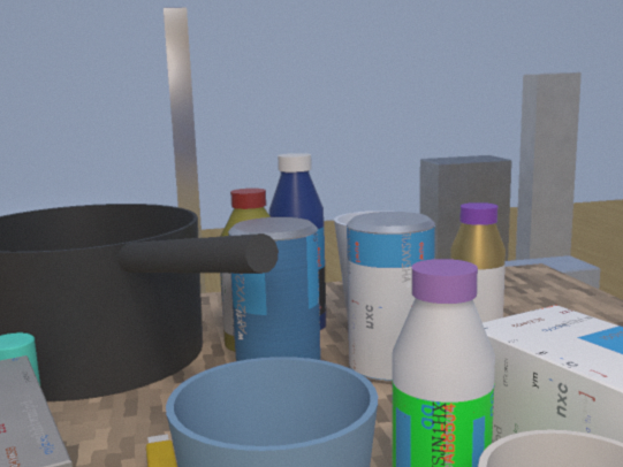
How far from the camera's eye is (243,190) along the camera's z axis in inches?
23.73

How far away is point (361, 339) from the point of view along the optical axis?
53.5 cm

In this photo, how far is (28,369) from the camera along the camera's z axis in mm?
388

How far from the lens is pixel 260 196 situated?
0.591 metres

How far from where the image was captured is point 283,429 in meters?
0.319

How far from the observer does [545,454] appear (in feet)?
0.977

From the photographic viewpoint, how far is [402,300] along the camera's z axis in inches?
20.35

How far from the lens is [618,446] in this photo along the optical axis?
285 millimetres

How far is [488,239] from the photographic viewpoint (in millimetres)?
578
